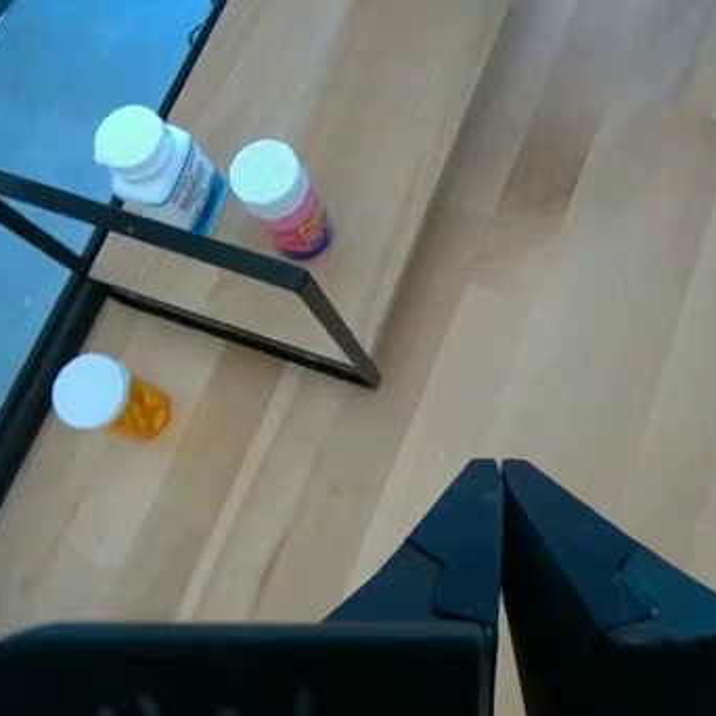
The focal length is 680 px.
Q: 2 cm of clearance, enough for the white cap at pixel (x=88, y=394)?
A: No.
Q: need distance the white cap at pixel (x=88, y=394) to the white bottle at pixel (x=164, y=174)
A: 13.7 cm.
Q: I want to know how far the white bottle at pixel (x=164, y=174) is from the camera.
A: 37.5 cm.
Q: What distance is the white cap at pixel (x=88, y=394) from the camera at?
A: 40.0 cm.
